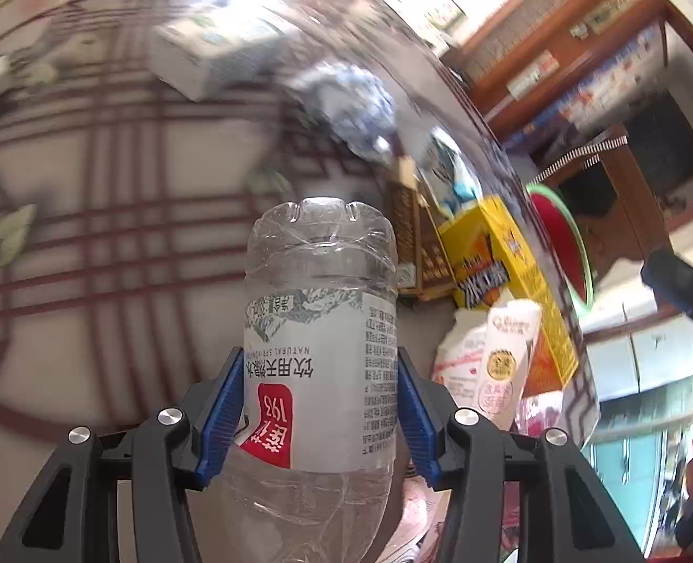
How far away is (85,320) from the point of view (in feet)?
0.345

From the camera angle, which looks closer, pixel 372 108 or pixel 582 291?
pixel 372 108

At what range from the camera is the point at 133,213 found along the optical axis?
0.131 m

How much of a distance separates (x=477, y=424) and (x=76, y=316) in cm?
15.7

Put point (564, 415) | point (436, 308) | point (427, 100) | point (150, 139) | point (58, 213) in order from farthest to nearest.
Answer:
point (427, 100)
point (564, 415)
point (436, 308)
point (150, 139)
point (58, 213)

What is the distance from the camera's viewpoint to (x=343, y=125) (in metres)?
0.194

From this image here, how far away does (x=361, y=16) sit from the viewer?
1.219ft

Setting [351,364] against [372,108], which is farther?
[372,108]

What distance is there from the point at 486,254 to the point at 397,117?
0.173 m

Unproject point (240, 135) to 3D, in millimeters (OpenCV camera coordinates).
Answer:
(-66, -92, 180)

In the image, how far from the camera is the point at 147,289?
0.411 ft

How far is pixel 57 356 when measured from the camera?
0.093 meters

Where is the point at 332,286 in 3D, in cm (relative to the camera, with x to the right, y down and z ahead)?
(-0.4, 0.1, 9.2)

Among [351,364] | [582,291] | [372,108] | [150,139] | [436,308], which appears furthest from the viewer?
[582,291]

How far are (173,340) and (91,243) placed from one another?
63 millimetres

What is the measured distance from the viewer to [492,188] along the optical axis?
0.326m

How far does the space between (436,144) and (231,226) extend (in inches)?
6.72

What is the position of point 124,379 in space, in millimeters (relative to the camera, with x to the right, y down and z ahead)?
(-92, 42, 107)

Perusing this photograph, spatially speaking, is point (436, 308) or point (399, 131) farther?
point (399, 131)

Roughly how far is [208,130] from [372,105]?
0.348 ft

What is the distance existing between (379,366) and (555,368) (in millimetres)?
139

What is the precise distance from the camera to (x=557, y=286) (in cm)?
33.2

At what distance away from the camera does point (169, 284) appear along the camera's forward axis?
0.132m
